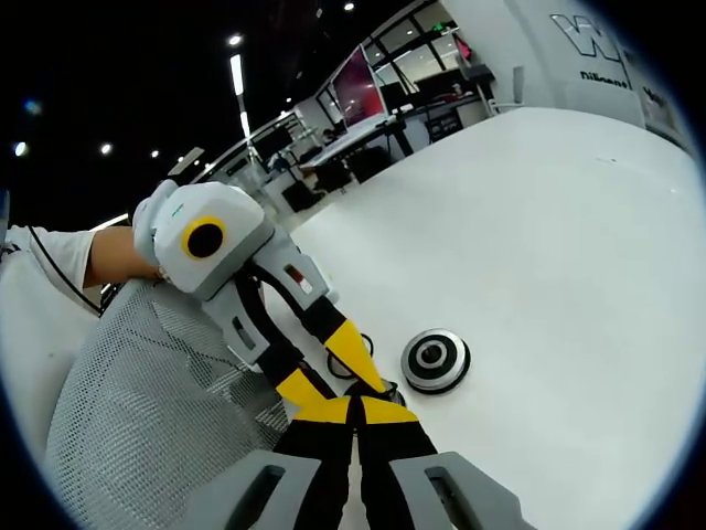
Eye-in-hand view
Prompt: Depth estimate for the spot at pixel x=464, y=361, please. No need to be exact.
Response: 0.12 m

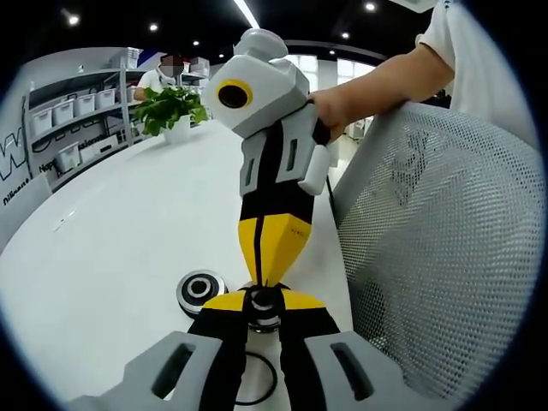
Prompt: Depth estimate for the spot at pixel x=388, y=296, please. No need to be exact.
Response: 0.13 m

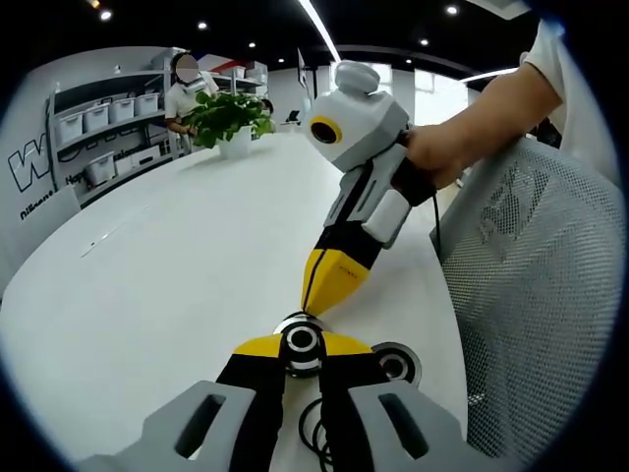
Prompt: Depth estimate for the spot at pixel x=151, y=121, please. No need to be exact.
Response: 1.71 m

